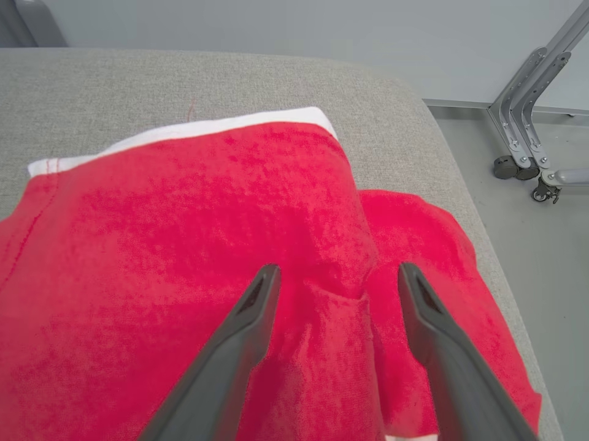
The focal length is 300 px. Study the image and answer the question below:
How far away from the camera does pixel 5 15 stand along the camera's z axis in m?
0.486

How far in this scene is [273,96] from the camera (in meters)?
0.275

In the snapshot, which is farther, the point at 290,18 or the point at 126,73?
the point at 290,18

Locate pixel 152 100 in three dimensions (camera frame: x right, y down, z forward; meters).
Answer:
(-0.105, -0.090, 0.247)

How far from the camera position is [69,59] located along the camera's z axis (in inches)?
10.38

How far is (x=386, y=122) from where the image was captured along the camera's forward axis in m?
0.258

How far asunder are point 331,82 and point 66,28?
484 millimetres

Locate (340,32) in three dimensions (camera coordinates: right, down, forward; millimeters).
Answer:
(88, -354, 587)

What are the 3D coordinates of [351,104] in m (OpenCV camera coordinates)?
(0.052, -0.106, 0.280)

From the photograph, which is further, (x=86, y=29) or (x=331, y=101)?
(x=86, y=29)

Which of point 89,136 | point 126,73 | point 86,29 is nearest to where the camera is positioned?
point 89,136

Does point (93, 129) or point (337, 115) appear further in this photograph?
point (337, 115)

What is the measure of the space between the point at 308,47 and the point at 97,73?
17.68 inches

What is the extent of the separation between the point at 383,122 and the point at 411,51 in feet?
1.483

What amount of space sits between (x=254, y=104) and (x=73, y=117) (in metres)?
0.125

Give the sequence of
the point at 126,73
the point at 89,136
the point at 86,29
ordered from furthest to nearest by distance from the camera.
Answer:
the point at 86,29
the point at 126,73
the point at 89,136

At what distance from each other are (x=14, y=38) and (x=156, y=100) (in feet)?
1.526

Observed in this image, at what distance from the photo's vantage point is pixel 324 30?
0.580 meters

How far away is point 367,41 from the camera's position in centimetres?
59.5

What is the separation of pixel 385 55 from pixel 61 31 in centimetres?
55.6

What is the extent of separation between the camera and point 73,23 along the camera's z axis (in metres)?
0.523

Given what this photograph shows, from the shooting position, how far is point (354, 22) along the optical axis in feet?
1.876

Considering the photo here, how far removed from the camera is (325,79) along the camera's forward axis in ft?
1.002
